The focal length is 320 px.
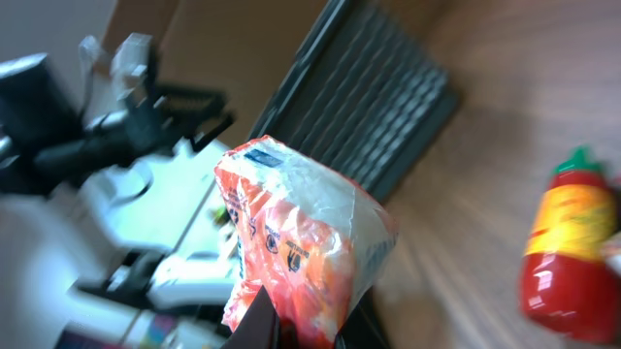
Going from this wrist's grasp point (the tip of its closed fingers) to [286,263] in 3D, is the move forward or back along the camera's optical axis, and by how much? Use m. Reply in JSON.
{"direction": "back", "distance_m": 0.022}

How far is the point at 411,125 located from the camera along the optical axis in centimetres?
57.8

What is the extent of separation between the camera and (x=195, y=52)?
921 millimetres

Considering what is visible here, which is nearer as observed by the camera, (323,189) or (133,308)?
(323,189)

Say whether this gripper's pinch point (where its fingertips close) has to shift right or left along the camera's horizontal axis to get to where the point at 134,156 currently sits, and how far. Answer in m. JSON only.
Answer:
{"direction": "left", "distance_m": 0.192}

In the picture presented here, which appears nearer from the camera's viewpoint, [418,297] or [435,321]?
[435,321]

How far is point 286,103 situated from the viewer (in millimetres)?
510

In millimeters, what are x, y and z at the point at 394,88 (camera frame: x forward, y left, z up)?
(544, -150, 147)

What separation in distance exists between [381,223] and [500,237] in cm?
36.1

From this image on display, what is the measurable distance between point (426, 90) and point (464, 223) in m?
0.253

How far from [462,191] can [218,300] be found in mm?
386

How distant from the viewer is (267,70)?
0.962 m

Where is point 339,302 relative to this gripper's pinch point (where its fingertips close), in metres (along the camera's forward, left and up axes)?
(-0.029, -0.007, 0.008)

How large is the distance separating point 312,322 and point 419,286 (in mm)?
422

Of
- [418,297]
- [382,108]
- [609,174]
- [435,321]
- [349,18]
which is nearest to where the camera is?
[609,174]

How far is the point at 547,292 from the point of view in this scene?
24.3cm

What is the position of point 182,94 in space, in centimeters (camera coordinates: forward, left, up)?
(32.8, 13.1, 8.2)

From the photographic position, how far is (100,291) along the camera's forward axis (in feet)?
1.527

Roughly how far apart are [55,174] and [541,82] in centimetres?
61.8

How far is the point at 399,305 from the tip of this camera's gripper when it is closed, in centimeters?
41.7

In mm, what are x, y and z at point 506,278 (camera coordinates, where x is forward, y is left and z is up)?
(336, -215, -114)

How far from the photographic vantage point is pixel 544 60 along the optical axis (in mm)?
442

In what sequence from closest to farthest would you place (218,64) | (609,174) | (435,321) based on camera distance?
(609,174) → (435,321) → (218,64)

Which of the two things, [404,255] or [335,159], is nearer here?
[404,255]

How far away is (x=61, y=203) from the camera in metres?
0.396

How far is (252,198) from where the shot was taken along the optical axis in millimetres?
82

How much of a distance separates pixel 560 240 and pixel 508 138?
214 millimetres
